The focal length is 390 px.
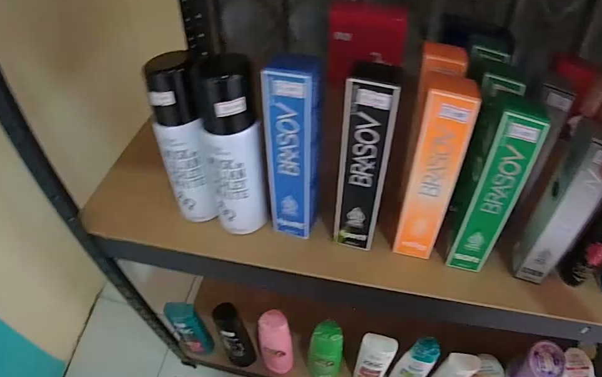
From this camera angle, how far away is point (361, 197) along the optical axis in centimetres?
32.5

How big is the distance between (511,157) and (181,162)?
0.273 m

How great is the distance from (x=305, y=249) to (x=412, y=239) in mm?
108

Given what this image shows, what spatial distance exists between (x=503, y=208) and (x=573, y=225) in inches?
2.78

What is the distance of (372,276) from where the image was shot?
38.0 cm

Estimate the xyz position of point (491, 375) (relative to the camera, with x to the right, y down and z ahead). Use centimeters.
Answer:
(35.0, 32.5, 57.3)

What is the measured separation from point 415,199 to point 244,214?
6.29 inches

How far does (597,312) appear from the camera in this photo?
0.996ft

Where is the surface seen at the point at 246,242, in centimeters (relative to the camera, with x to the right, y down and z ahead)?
(-5.5, 5.5, 38.9)

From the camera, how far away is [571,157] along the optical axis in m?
0.256

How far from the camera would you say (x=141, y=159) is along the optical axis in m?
0.465

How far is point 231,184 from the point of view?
0.331 metres

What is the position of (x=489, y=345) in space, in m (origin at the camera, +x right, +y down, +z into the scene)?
(0.349, 0.275, 0.602)

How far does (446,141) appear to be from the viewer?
0.271m

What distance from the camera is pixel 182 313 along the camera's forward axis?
58.3 centimetres

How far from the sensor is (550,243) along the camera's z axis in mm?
295
